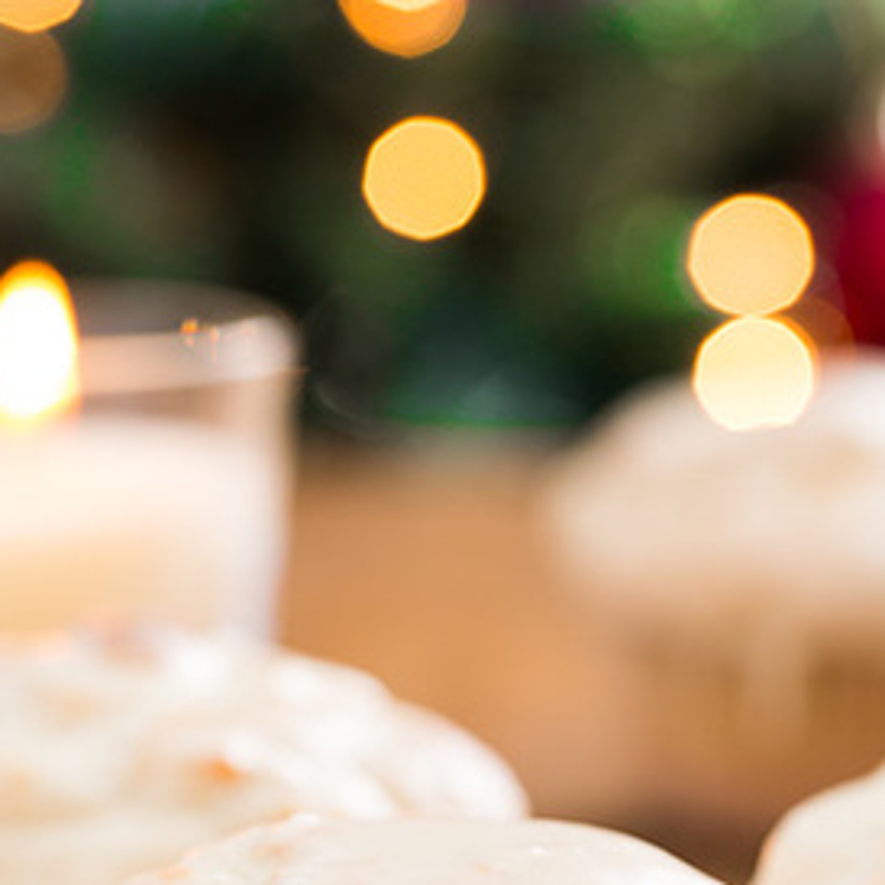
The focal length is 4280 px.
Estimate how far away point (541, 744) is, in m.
0.665
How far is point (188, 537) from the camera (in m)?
0.584
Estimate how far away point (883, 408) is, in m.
0.613
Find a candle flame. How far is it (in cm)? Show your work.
Pixel: (30, 347)
Opposite edges: (24, 421), (40, 263)
Span in the image = sqrt((40 - 24)^2 + (421 - 263)^2) = 159 px
Actual span: about 2.1 cm
Depth = focal length * actual span / span in the image = 4280 * 2.1 / 159 = 56.5 cm
